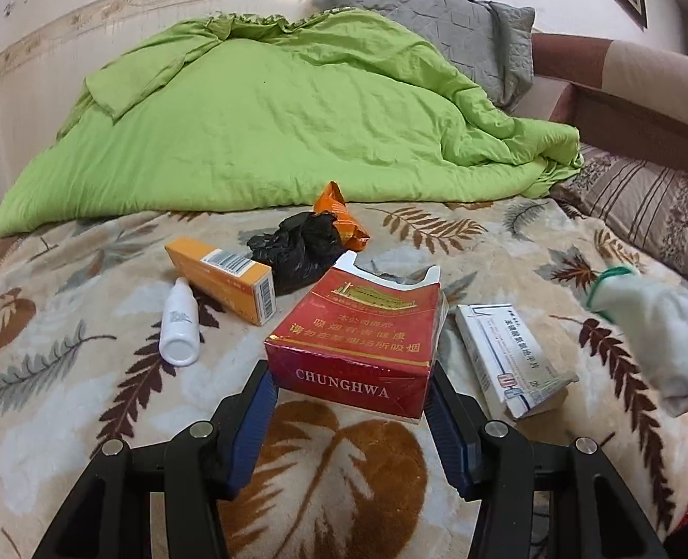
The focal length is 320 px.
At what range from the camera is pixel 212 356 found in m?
0.213

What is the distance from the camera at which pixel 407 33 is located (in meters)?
0.579

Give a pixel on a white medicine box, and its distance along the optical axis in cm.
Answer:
(512,360), 19.5 cm

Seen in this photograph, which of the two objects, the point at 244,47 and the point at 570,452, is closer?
the point at 570,452

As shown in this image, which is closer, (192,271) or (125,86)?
(192,271)

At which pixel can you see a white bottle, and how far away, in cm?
(179, 326), 19.7 cm

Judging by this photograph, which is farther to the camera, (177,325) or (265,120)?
(265,120)

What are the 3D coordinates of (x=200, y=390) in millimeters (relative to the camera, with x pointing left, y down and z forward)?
(94, 72, 185)

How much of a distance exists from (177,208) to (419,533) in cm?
47.5

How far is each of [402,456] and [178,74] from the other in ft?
2.143

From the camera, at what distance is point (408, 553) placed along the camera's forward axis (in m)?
0.104

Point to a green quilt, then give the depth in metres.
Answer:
(274, 111), 0.492 metres

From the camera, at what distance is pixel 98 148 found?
37.4cm

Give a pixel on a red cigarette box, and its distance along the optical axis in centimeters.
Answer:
(352, 344), 10.4 centimeters

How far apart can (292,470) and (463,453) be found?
110 millimetres

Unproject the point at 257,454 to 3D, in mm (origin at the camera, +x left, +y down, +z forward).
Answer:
(27, 53, 84)

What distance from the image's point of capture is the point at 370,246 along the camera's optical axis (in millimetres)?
358

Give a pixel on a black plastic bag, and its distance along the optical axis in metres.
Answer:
[300,251], 0.275 metres

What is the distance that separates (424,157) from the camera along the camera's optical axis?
583 millimetres

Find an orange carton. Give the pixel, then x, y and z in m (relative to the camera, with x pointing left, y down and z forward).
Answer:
(227,277), at (0.086, -0.002, 0.225)

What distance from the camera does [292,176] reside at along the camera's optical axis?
0.455 meters

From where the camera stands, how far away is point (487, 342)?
0.215 metres

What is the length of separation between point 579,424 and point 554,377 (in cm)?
4.1
